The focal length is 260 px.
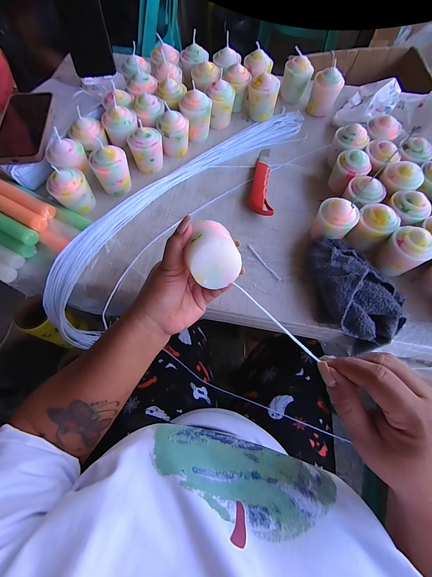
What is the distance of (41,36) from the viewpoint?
1.035 meters

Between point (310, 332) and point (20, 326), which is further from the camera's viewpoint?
point (20, 326)

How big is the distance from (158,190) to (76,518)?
1.399 ft

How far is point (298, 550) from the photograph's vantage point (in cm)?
18.3

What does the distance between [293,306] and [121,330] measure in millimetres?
244

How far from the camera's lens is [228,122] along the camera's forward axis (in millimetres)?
530

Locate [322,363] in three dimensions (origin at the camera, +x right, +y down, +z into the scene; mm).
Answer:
(85, 60, 208)

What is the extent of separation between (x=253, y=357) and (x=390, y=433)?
41.2 centimetres

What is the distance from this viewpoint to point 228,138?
0.518m

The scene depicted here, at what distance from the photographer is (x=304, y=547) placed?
7.25 inches

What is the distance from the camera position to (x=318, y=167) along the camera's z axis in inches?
19.93

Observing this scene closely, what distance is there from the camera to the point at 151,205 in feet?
1.478

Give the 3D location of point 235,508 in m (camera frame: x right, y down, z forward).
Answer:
(0.015, 0.166, 0.197)

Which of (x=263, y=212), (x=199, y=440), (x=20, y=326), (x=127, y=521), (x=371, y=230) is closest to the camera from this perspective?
(x=127, y=521)

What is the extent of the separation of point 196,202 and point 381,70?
78.7cm

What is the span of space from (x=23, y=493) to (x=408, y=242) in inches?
19.19

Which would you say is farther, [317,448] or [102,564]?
[317,448]

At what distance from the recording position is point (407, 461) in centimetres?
17.5

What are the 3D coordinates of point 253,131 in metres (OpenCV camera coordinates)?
(0.077, -0.317, 0.525)

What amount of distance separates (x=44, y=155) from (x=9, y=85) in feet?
1.110

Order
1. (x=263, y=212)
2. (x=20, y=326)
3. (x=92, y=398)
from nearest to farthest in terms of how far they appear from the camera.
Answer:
(x=92, y=398)
(x=263, y=212)
(x=20, y=326)

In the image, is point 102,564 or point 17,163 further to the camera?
point 17,163

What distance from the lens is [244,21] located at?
140.0 cm
